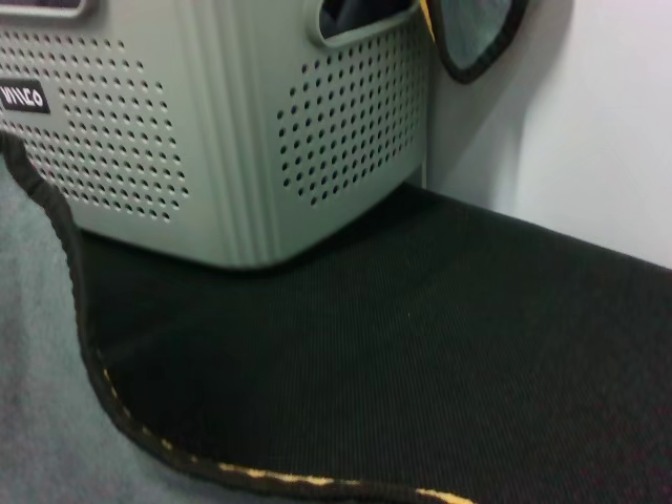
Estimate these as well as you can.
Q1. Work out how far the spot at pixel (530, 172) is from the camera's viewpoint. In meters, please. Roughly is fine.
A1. 0.46 m.

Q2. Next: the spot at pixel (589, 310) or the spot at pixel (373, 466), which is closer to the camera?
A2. The spot at pixel (373, 466).

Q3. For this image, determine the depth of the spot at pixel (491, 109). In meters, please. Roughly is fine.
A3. 0.47 m.

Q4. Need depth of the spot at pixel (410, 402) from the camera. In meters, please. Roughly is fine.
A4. 0.28 m.

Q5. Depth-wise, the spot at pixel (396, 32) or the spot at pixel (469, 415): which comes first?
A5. The spot at pixel (469, 415).

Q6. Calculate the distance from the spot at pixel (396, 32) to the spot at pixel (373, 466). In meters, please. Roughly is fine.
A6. 0.27 m.

